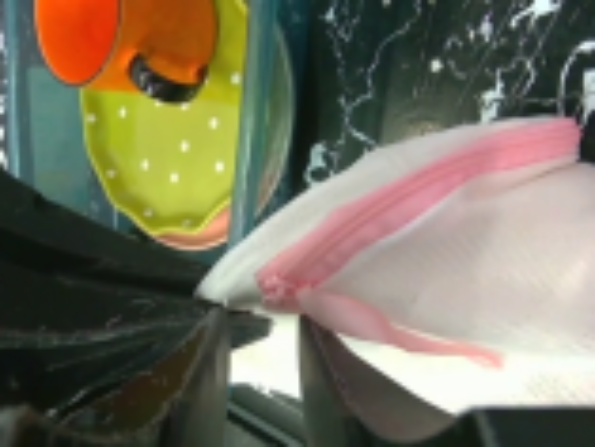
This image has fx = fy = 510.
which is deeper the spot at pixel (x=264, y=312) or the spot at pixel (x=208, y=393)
The more distant is the spot at pixel (x=264, y=312).
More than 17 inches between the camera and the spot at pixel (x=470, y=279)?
No
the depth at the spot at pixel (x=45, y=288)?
That's 4.4 inches.
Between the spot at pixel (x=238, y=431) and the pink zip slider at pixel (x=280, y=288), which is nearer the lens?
The pink zip slider at pixel (x=280, y=288) is nearer the lens.
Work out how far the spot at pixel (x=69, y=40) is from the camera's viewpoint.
It's 12.9 inches away.
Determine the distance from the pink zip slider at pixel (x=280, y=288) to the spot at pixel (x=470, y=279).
It comes to 2.9 inches.
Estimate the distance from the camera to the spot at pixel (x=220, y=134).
About 14.1 inches from the camera.
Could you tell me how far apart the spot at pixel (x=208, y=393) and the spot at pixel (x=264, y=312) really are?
Approximately 2.5 inches.
